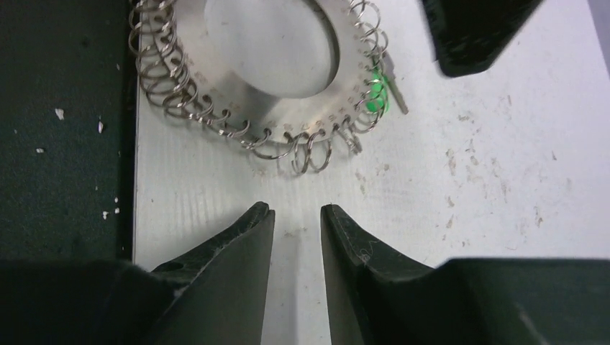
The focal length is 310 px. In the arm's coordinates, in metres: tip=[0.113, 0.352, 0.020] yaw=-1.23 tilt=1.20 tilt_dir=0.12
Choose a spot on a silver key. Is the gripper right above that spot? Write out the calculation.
Silver key: at (390, 75)
Going straight down, the gripper lands at: (278, 214)
Offset right in the picture ≈ 0.091 m
Offset up in the picture ≈ 0.111 m
Picture right, in the arm's axes = (cos(yaw), sin(yaw)) = (cos(-1.23), sin(-1.23)) = (0.334, -0.942)
Picture up, in the arm's axes = (-sin(yaw), cos(yaw)) = (0.942, 0.334)
Move = offset right × picture right + offset up × picture up = 0.091 × (0.334, -0.942) + 0.111 × (0.942, 0.334) = (0.135, -0.049) m
New position = tip + move = (0.113, 0.352) + (0.135, -0.049) = (0.248, 0.303) m
Distance to move = √(0.135² + (-0.049)²) = 0.144 m
Lined up (within 0.02 m)? 0.144 ≥ 0.02, so no
